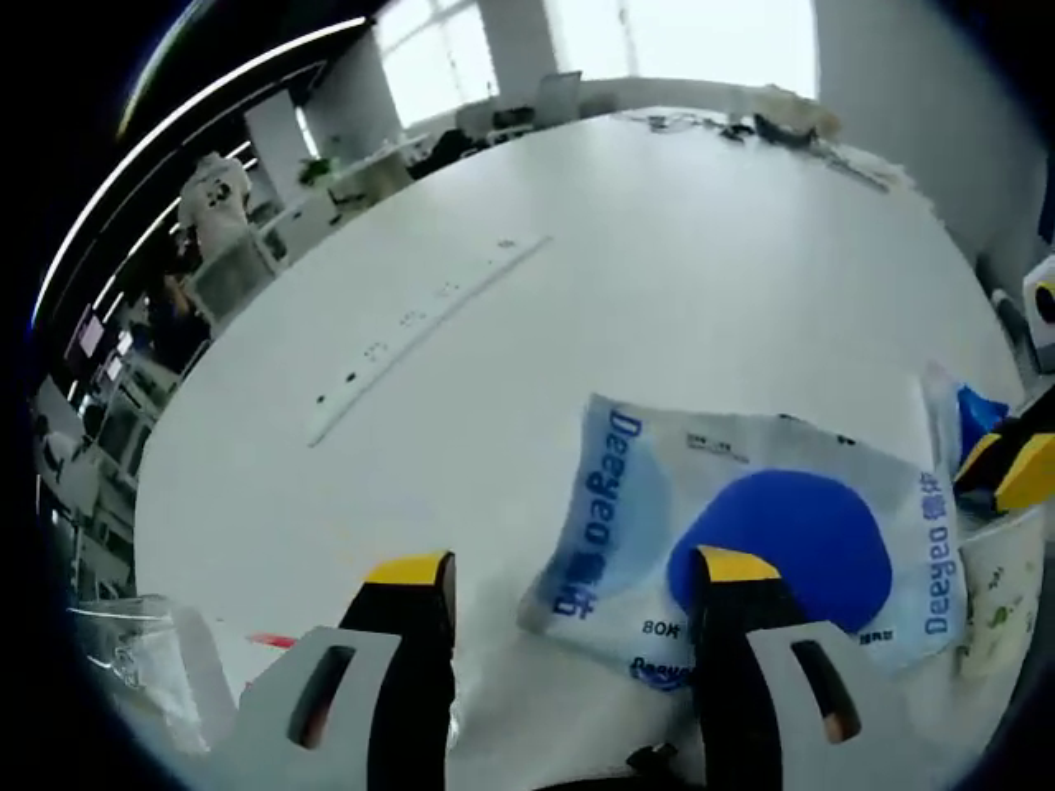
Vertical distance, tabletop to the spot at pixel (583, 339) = 0 cm.
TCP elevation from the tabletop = 3 cm.
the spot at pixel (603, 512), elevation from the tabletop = 2 cm.
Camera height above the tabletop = 15 cm.
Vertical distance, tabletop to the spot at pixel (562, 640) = 0 cm.
